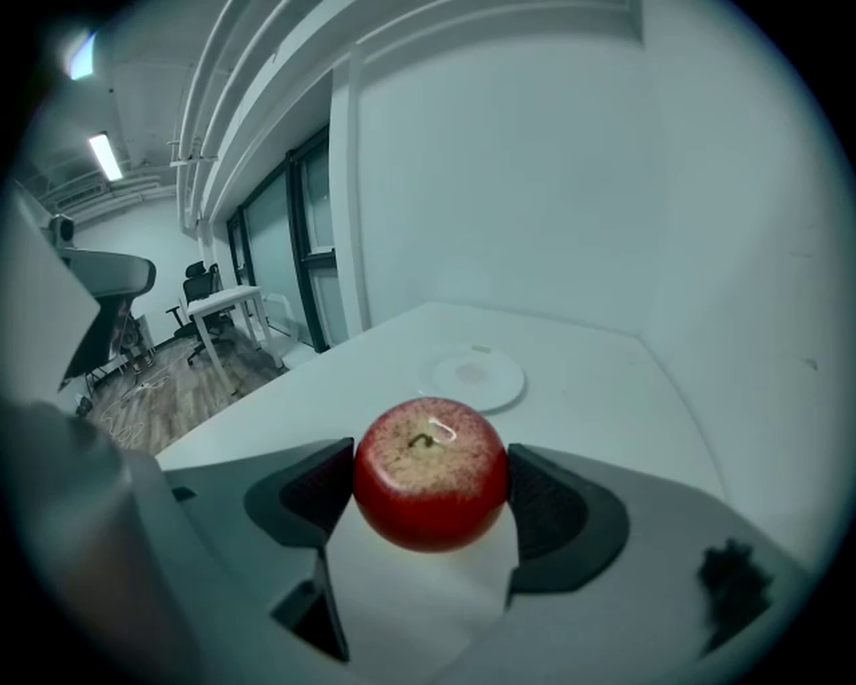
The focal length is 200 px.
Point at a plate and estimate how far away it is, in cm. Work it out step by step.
Location: (475, 379)
Opposite edges: (423, 362), (522, 390)
Apparent span = sqrt((522 - 423)^2 + (390 - 362)^2) = 103 px
Actual span: about 15.1 cm
Depth = focal length * actual span / apparent span = 200 * 15.1 / 103 = 29.3 cm
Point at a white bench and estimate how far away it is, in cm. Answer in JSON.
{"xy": [602, 389], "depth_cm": 24.1}
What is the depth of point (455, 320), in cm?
48.5
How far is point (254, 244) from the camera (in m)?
1.922
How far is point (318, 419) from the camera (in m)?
0.219
